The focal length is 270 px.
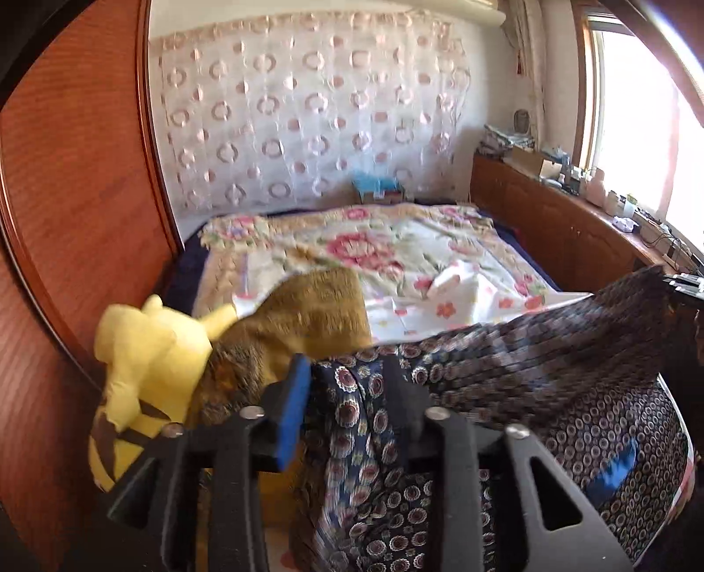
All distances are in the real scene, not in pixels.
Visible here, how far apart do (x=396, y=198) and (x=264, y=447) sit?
6.067 ft

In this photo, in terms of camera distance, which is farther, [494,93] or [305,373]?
[494,93]

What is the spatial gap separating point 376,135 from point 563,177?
52.90 inches

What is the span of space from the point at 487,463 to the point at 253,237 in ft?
3.669

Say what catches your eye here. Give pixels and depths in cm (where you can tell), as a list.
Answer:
- cluttered wooden cabinet (563, 220): 115.5 cm
- wooden headboard (75, 198)
- dark navy garment (541, 370)
- floral quilt (396, 260): 98.0 cm
- yellow plush toy (145, 365): 30.2 cm
- brown furry blanket (308, 317): 27.8 cm

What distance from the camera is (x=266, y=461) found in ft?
0.206

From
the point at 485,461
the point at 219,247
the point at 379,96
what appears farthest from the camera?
the point at 379,96

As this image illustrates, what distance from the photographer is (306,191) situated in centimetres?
184.1

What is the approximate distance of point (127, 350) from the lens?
28.8cm

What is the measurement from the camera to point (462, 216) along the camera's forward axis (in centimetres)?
130.1

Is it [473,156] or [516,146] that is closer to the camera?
[516,146]

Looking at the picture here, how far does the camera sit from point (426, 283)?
87.1 centimetres

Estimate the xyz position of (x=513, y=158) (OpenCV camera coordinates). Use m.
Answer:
(1.165, -0.959, 1.454)

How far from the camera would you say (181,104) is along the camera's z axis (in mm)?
1214

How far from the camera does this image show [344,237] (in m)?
1.095

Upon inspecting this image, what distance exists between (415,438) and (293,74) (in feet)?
6.390

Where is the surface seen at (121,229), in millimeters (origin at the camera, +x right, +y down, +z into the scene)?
(-673, -198, 590)

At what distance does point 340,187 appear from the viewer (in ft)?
6.149
